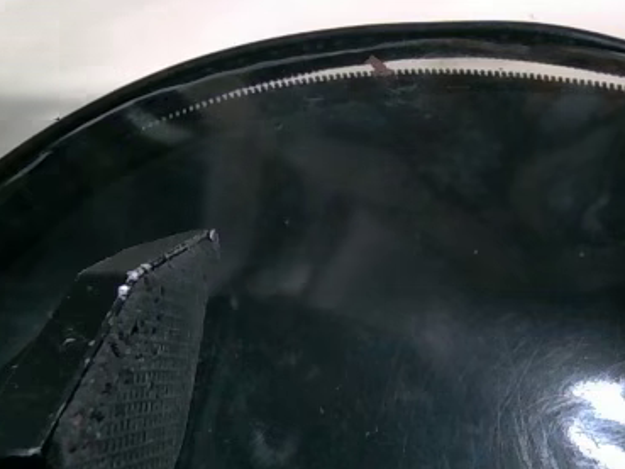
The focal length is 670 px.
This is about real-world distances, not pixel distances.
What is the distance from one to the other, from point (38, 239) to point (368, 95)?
65 mm

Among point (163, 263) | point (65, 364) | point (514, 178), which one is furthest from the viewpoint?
point (514, 178)

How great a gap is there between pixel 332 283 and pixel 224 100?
0.156 feet

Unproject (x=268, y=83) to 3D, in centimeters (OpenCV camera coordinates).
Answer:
(-0.9, -3.0, 13.3)

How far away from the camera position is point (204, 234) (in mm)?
105

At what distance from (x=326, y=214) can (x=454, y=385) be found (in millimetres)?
38

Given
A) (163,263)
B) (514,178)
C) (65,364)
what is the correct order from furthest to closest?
1. (514,178)
2. (163,263)
3. (65,364)

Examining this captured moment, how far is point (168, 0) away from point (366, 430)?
0.129m

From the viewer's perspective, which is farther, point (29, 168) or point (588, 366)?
point (29, 168)

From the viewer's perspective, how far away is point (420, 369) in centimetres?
9.6

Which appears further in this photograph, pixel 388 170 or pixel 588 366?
pixel 388 170

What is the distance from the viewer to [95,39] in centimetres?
16.6

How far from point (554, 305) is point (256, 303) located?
4.6cm

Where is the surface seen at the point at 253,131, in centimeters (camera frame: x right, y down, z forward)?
(-1.1, -2.0, 12.9)

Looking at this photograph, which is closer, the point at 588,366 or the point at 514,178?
the point at 588,366

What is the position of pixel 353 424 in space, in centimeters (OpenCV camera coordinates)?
(0.6, 2.6, 9.3)

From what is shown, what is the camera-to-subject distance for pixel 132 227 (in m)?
0.122

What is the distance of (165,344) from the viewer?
86mm

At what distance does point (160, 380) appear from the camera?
0.084 metres

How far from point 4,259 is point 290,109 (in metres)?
0.057

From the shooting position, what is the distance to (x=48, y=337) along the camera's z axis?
2.76 inches

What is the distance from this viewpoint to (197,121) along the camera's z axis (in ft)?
0.433

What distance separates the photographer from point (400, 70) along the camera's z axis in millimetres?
131
